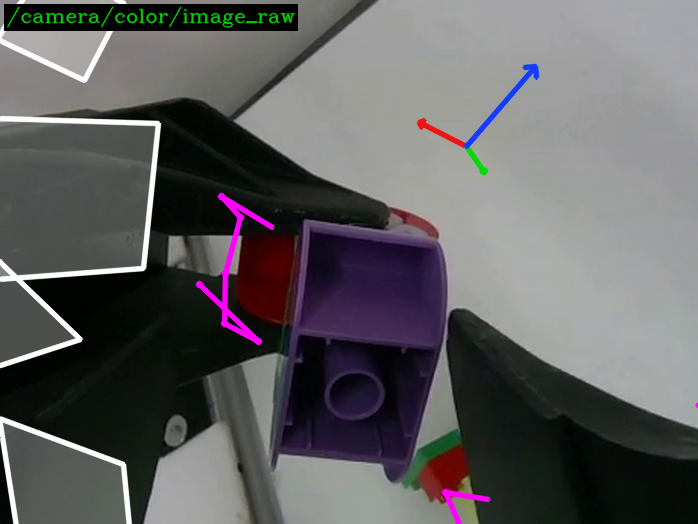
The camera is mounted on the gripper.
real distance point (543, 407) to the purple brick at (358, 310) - 0.056 meters.
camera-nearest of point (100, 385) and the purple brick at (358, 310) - Point (100, 385).
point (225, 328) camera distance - 0.186 meters.
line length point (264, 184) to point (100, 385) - 0.095 meters.
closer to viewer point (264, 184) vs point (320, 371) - Point (320, 371).
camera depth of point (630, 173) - 0.443 meters.
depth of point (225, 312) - 0.196 meters.
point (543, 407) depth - 0.086 meters.
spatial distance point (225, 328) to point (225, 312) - 0.011 meters.
